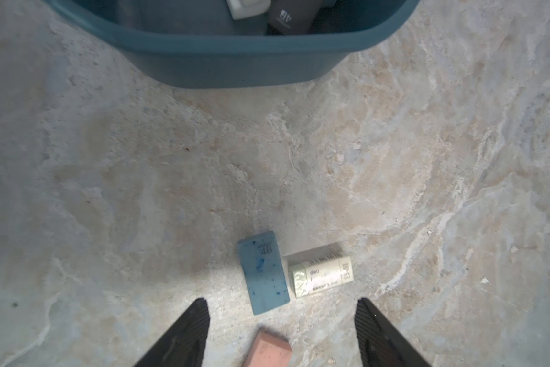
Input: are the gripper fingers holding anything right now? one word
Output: No
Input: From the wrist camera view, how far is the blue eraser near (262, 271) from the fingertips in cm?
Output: ~4.4 cm
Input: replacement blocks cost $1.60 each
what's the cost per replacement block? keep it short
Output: $1.60 each
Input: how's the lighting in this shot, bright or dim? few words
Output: fairly dim
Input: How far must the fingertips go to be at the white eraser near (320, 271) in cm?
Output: ~5.6 cm
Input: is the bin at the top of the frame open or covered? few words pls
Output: open, no lid on
